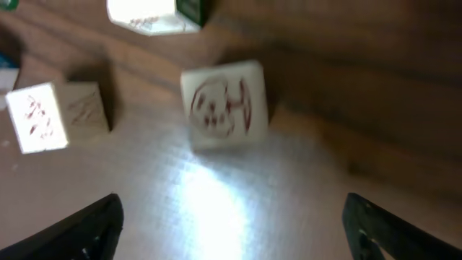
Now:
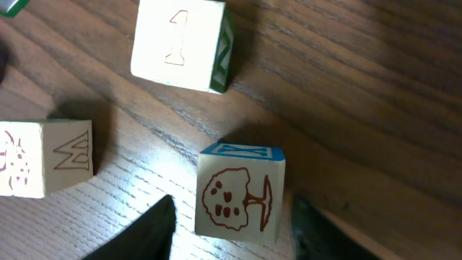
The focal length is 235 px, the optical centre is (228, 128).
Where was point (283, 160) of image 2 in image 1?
[257, 65]
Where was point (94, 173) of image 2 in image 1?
[110, 129]
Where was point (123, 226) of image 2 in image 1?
[143, 171]
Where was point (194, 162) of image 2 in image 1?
hidden
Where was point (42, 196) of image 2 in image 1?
[66, 143]
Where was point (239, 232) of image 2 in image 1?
[227, 138]
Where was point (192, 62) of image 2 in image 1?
out of view
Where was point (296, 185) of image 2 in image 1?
[284, 100]
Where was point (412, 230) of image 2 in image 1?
[404, 119]
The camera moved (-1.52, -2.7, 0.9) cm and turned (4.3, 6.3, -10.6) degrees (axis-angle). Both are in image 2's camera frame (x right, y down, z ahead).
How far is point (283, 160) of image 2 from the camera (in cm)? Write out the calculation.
Match in image 1: (257, 65)
Lens distortion: small
Without the rotation = (257, 65) rotated by (-4.3, -6.3, 10.6) degrees = (240, 88)
Disparity in y = 88 - 160 = -72 px
Pixels from centre = 88 - 128 = -40 px
Depth = (focal length * move down - pixels from centre * move ahead) / disparity = (235 * (-2.7) - (-40) * 0.9) / (-72) = (-634.5 - (-36)) / (-72) = -598.5 / (-72) = 8.3 cm
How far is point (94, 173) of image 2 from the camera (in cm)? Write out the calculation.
Match in image 1: (110, 129)
Lens distortion: small
Without the rotation = (110, 129) rotated by (-4.3, -6.3, 10.6) degrees = (76, 122)
Disparity in y = 122 - 173 = -51 px
Pixels from centre = 122 - 128 = -6 px
Depth = (focal length * move down - pixels from centre * move ahead) / disparity = (235 * (-2.7) - (-6) * 0.9) / (-51) = (-634.5 - (-5.4)) / (-51) = -629.1 / (-51) = 12.3 cm
